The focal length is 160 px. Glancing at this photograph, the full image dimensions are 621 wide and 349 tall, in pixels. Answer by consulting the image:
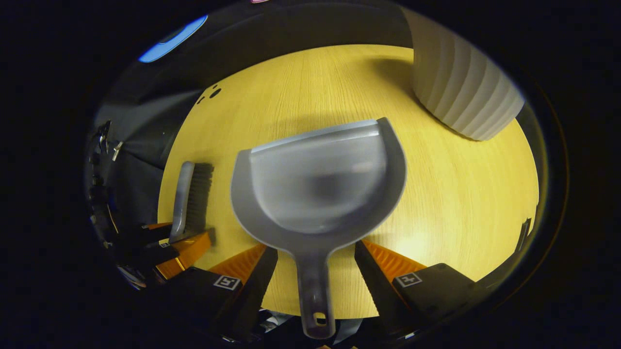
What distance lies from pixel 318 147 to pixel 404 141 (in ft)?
0.413

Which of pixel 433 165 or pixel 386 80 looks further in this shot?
pixel 386 80

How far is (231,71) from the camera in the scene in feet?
1.347

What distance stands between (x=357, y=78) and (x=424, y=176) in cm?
25.3

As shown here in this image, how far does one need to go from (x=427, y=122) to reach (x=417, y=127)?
25 millimetres

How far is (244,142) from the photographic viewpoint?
27.0cm

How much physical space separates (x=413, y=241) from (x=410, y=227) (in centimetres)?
2.1

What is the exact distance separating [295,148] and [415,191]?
0.173 metres

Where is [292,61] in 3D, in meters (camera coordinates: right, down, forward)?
(-0.056, -0.401, 0.340)

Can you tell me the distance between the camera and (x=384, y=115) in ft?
0.687

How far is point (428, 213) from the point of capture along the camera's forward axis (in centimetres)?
15.2

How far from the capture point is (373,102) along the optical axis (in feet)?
0.727

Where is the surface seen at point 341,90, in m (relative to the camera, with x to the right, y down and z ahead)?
(0.058, -0.191, 0.249)

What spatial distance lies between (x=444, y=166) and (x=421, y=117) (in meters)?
0.100

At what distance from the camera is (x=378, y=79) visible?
0.236 metres

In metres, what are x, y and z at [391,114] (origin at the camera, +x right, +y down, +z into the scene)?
(0.129, -0.116, 0.206)

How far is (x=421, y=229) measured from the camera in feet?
0.489

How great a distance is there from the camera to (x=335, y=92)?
0.823 feet

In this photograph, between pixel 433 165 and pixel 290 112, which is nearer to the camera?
pixel 433 165

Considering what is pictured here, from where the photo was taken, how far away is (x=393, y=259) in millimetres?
96
